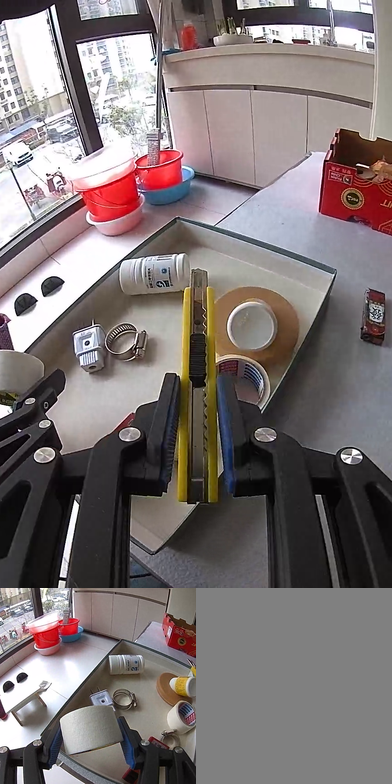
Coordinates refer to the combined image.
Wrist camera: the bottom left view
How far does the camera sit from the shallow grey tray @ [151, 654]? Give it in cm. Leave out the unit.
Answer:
27.7
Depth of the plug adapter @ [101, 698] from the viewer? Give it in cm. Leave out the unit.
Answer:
18.2
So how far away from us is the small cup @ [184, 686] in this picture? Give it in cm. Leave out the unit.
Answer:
15.9
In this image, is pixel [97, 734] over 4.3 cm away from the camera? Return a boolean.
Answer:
true
